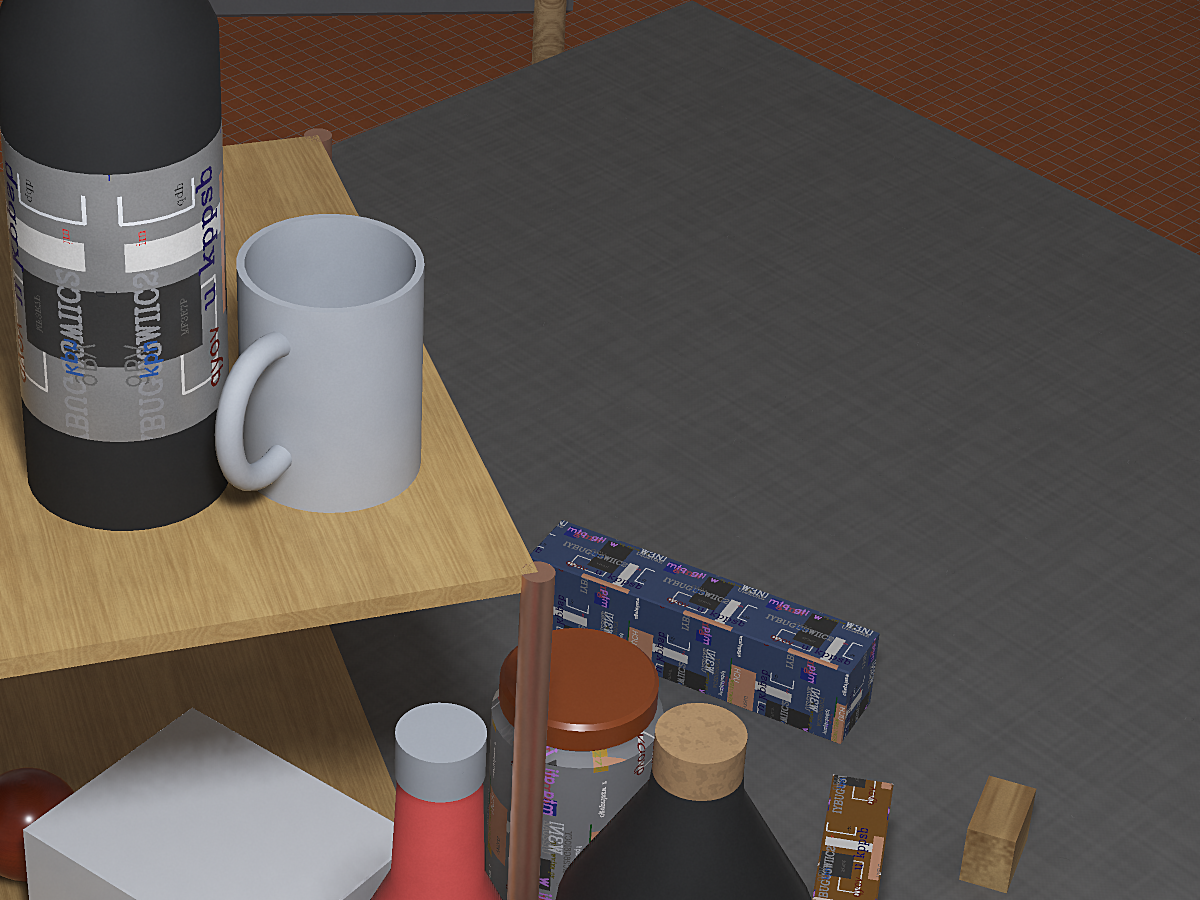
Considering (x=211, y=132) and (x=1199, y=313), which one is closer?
(x=211, y=132)

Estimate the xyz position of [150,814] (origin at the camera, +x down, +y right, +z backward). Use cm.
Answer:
(15.7, -19.3, -125.5)

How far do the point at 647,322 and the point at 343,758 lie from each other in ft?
1.414

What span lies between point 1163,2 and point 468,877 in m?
3.312

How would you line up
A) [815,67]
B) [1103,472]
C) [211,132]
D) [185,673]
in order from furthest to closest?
1. [815,67]
2. [1103,472]
3. [185,673]
4. [211,132]

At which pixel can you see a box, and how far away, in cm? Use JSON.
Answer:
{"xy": [715, 631], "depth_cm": 141.9}

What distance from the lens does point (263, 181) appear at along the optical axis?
50.42 inches

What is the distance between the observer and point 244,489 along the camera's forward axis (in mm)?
1055

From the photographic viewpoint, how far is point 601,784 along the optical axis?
1245 mm

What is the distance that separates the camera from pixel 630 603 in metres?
1.437

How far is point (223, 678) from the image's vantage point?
1423mm

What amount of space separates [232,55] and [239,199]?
8.560ft

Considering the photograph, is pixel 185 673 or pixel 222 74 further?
pixel 222 74

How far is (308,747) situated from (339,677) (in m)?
0.053

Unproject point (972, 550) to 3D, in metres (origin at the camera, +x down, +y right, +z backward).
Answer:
(0.053, 0.198, -1.552)

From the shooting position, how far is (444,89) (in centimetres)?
377.7

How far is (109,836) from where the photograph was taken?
4.078 feet

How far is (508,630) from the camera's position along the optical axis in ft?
4.847
